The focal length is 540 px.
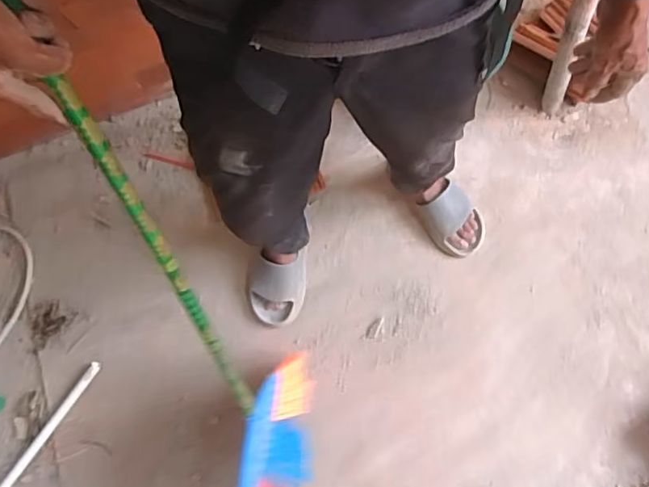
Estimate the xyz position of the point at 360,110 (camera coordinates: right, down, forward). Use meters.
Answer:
(0.039, -0.135, 0.524)

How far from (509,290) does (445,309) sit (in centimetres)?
14.4

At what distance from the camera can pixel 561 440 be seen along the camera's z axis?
1027 mm

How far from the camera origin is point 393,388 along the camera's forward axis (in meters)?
1.12

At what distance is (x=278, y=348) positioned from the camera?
1184 mm

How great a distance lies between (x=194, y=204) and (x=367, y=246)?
0.42m

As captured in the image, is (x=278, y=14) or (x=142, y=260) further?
(x=142, y=260)

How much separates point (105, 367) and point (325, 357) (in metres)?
0.47

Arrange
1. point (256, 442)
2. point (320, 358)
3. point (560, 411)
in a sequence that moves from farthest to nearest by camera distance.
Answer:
point (320, 358), point (560, 411), point (256, 442)

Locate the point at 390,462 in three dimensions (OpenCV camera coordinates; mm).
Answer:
(140, 419, 1097)

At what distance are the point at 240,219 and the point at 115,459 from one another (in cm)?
73.0

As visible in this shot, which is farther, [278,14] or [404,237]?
[404,237]

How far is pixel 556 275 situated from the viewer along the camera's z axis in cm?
109.2

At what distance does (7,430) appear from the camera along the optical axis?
127.6 cm

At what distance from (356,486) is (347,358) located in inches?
9.22

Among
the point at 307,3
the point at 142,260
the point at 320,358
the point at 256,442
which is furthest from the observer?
the point at 142,260

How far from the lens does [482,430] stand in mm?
1061

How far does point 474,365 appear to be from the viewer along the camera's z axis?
1.09m

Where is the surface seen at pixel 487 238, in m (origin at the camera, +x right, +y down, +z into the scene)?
(0.362, -0.012, 1.133)

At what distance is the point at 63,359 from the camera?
128.7cm

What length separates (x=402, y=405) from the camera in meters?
1.11

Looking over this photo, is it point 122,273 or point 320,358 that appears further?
point 122,273

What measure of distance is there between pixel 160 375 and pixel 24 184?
0.58 m
